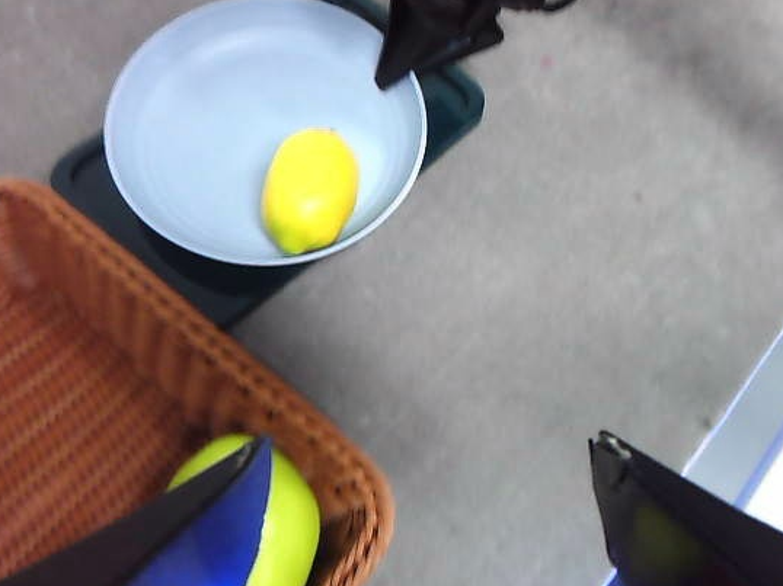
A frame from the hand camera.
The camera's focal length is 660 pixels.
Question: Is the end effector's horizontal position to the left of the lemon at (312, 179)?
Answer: no

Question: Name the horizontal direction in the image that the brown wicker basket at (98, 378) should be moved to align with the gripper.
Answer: right

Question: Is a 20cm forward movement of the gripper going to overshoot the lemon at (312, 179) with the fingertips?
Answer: no

